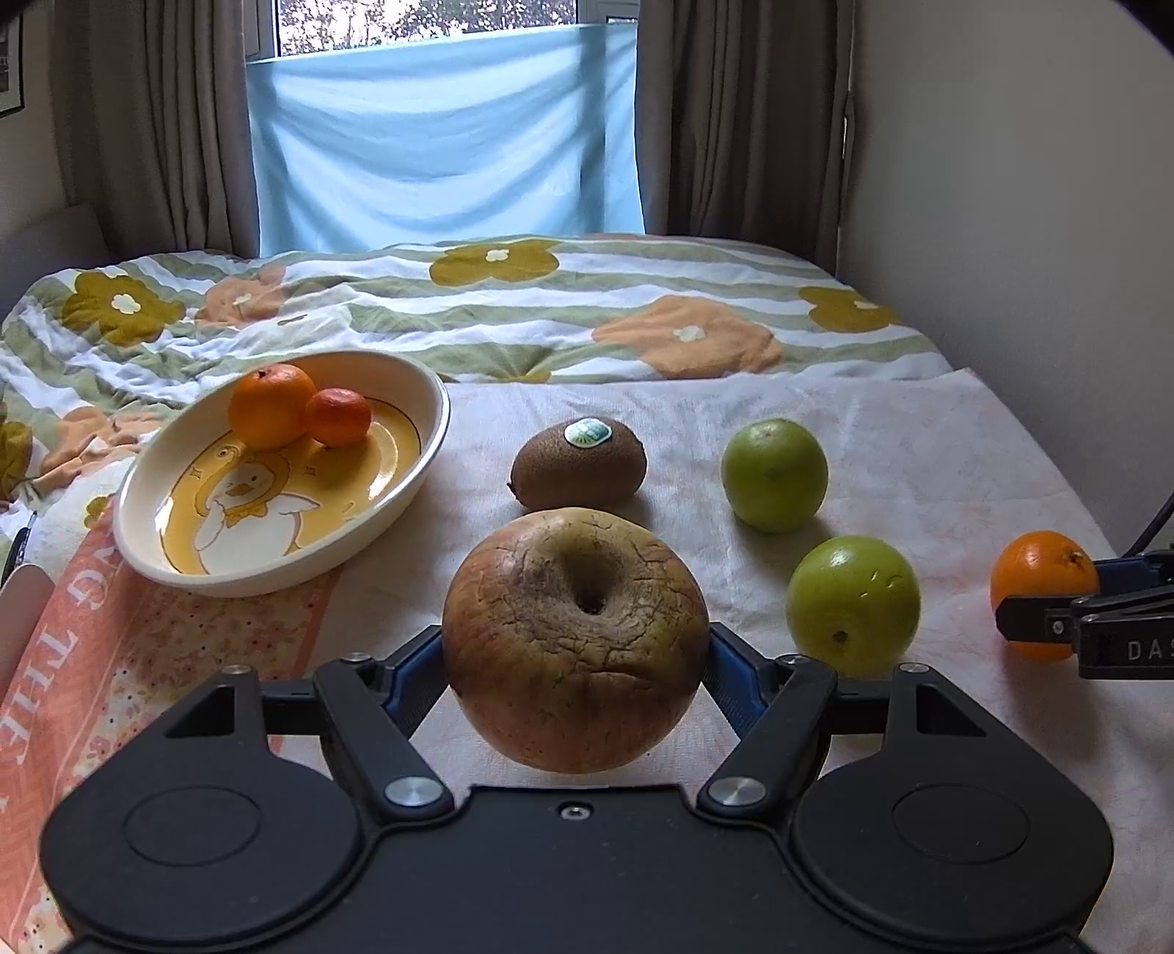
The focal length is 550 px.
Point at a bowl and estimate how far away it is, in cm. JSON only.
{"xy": [210, 514], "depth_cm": 25.2}
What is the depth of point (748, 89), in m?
1.03
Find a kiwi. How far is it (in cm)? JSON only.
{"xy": [596, 472], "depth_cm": 24.4}
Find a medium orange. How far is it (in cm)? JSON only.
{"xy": [266, 405], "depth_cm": 26.8}
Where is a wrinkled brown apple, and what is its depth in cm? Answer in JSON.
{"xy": [577, 627], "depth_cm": 11.5}
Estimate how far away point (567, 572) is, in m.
0.13
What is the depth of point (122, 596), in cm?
21.3
